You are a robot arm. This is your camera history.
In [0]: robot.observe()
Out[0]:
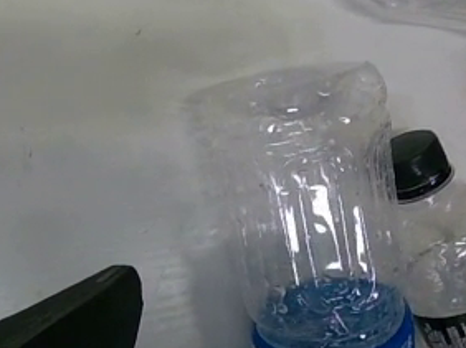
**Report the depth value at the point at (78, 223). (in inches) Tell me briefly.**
9.3 in or so.

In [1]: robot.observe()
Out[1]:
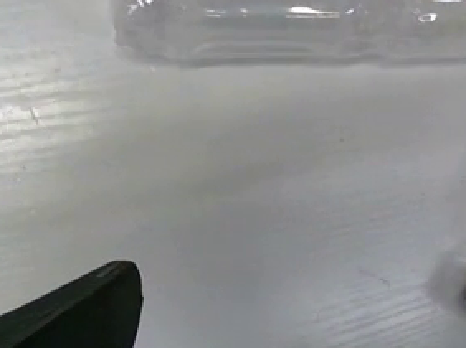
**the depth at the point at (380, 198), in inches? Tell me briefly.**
About 10.6 in.

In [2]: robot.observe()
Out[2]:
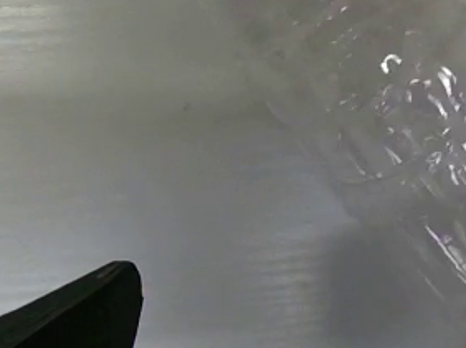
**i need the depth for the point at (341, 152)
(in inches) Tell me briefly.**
Maybe 9.0 in.

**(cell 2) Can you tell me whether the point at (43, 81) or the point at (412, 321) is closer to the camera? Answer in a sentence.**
Pretty sure it's the point at (43, 81).

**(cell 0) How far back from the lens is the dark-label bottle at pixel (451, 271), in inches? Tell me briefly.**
Somewhere near 10.2 in.

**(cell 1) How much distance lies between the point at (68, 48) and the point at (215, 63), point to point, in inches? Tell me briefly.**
2.0 in or so.

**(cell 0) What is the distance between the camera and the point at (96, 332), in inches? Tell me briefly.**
Somewhere near 5.1 in.

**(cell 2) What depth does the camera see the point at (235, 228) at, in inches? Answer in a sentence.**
That's 9.1 in.

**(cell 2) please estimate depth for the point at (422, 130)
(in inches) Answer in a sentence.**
The camera is 8.8 in from the point at (422, 130).

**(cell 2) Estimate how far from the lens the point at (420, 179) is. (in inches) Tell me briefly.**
Depth: 9.0 in.

